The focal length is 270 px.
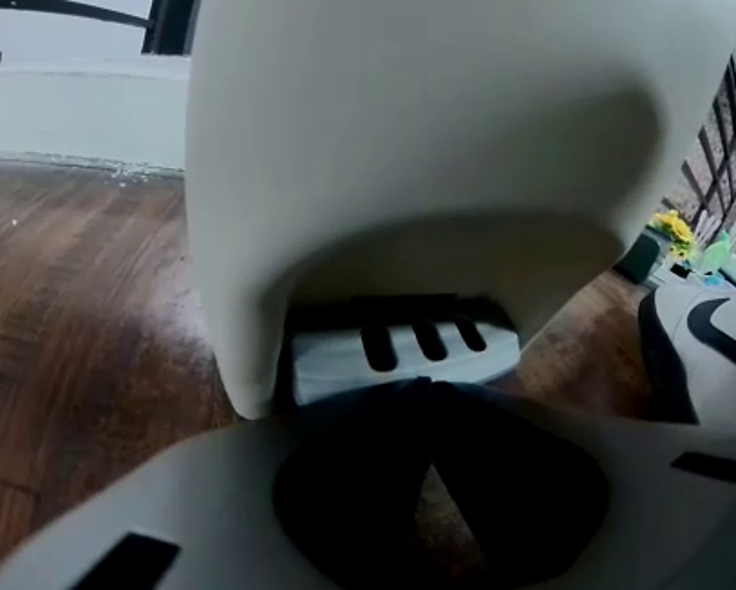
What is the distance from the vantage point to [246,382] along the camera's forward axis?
0.337 feet

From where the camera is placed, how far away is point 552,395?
6.76 inches

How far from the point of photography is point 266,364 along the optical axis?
119 mm

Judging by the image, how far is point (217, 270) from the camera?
0.217 ft

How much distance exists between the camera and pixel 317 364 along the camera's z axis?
0.119 meters

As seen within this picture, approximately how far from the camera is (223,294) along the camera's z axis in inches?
2.80

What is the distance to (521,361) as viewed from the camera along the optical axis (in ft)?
0.630

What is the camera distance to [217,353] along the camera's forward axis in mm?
97

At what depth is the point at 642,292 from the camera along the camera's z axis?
1.283ft
